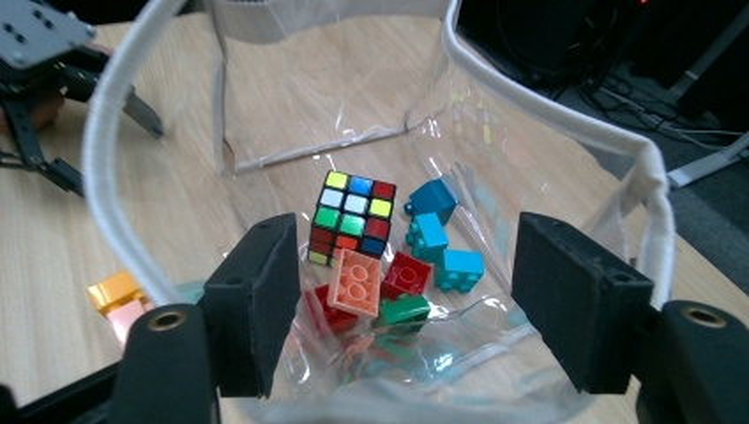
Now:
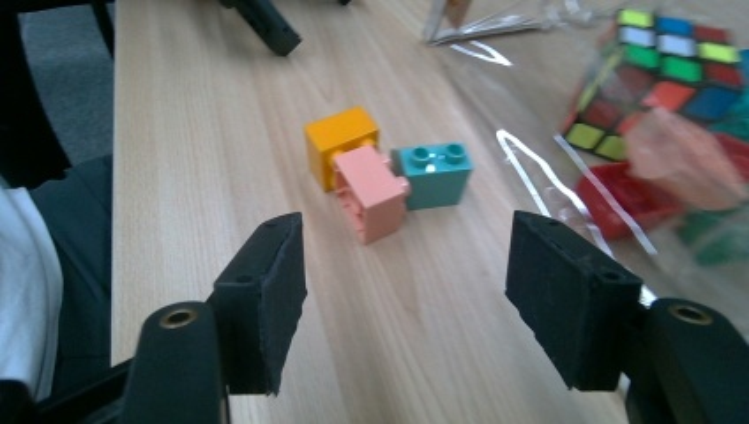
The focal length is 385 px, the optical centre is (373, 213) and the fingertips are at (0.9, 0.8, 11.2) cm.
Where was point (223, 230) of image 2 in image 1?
[24, 374]
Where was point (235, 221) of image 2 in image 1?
[36, 365]
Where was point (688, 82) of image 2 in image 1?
[353, 235]
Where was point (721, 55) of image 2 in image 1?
[382, 210]
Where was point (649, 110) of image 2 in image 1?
[341, 248]
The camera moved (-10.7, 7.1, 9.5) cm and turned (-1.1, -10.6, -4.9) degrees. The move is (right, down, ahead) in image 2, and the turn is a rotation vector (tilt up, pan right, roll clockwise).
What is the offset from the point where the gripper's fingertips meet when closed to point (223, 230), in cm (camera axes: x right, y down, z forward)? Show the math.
In image 1: (24, 374)
Lens distortion: small
Corrected for the turn = (24, 374) rotated by (1.1, 10.6, 4.9) degrees = (128, 321)
Parallax in x = 128 - 223 = -95 px
Pixels from centre = 128 - 373 = -245 px
Depth = (focal length · move right - pixels from centre · move ahead) / parallax = (385 · (-10.7) - (-245) · 9.5) / (-95) = (-4119.5 - (-2327.5)) / (-95) = -1792 / (-95) = 18.9 cm
Right of the camera = (x - centre x) · depth / focal length = (223 - 373) · 18.9 / 385 = -7.4 cm
Down from the camera = (y - centre y) · depth / focal length = (230 - 213) · 18.9 / 385 = 0.8 cm
Offset = (right, down, depth) - fingertips = (-7.4, 0.8, 18.9) - (0.9, 0.8, 11.2) = (-8.3, 0.0, 7.7) cm
Between the fingers? no
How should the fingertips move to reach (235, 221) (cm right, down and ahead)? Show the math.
In image 1: (36, 365)
Lens distortion: small
Corrected for the turn = (36, 365) rotated by (1.1, 10.6, 4.9) degrees = (138, 315)
Parallax in x = 138 - 235 = -97 px
Pixels from centre = 138 - 373 = -235 px
Depth = (focal length · move right - pixels from centre · move ahead) / parallax = (385 · (-10.7) - (-235) · 9.5) / (-97) = (-4119.5 - (-2232.5)) / (-97) = -1887 / (-97) = 19.5 cm
Right of the camera = (x - centre x) · depth / focal length = (235 - 373) · 19.5 / 385 = -7.0 cm
Down from the camera = (y - centre y) · depth / focal length = (221 - 213) · 19.5 / 385 = 0.4 cm
Offset = (right, down, depth) - fingertips = (-7.0, 0.4, 19.5) - (0.9, 0.8, 11.2) = (-7.9, -0.4, 8.3) cm
Between the fingers? no
